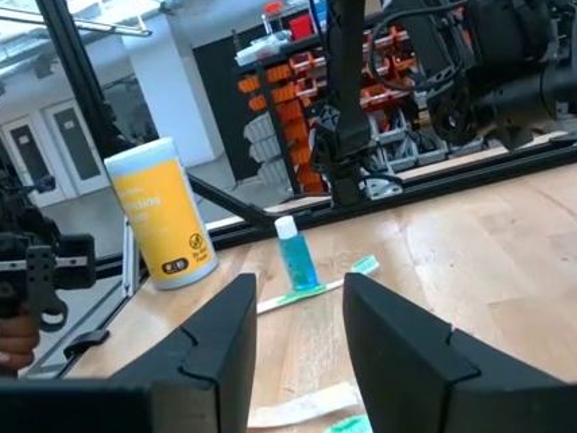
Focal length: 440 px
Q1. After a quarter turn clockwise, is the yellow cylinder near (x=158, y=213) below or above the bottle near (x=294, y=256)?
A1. above

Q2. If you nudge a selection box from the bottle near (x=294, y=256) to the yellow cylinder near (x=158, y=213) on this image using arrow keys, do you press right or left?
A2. left

